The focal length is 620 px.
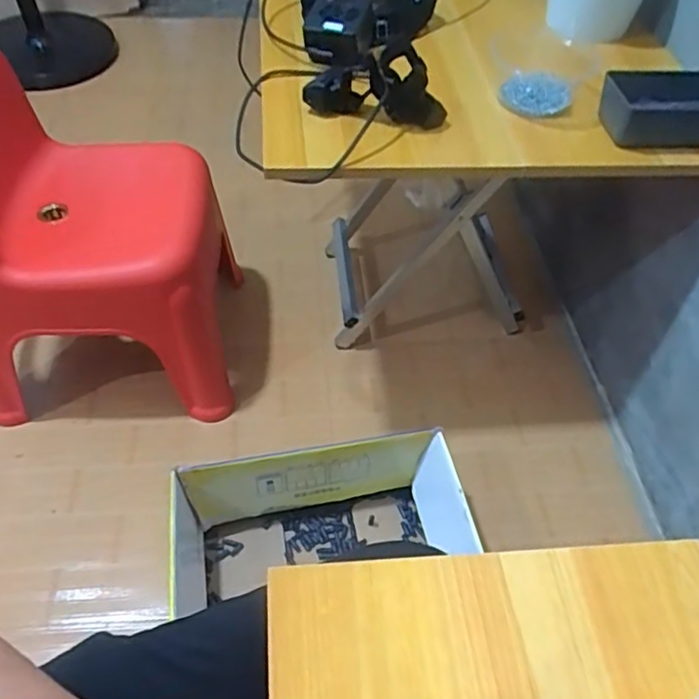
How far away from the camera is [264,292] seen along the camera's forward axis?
128.0cm

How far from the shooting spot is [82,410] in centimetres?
109.0

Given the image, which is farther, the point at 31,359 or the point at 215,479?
the point at 31,359

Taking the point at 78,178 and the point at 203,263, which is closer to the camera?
the point at 203,263

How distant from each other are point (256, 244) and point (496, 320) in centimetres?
54.3

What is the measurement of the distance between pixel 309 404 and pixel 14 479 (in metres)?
0.51

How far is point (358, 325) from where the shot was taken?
1135 millimetres

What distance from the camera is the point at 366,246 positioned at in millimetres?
1422

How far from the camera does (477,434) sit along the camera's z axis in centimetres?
108.1

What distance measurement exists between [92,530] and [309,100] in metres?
0.69

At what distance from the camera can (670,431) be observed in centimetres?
95.0

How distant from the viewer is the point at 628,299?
1.07 meters

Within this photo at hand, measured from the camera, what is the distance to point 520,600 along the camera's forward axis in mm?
394

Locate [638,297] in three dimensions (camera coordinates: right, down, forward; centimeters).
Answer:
(47.9, -8.5, 103.8)

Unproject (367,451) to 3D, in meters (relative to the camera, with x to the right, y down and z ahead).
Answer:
(0.026, 0.146, 0.874)

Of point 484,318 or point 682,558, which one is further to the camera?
point 484,318

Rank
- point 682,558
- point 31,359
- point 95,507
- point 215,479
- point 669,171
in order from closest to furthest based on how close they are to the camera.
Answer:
point 682,558 < point 669,171 < point 215,479 < point 95,507 < point 31,359

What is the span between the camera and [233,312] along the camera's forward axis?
1.22 meters

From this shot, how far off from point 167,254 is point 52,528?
18.07 inches

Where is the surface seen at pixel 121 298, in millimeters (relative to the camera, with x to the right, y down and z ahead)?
(-329, -73, 894)

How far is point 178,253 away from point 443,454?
476mm

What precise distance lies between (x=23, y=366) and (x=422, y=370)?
74.9 centimetres

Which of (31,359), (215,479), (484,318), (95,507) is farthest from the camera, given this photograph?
(484,318)
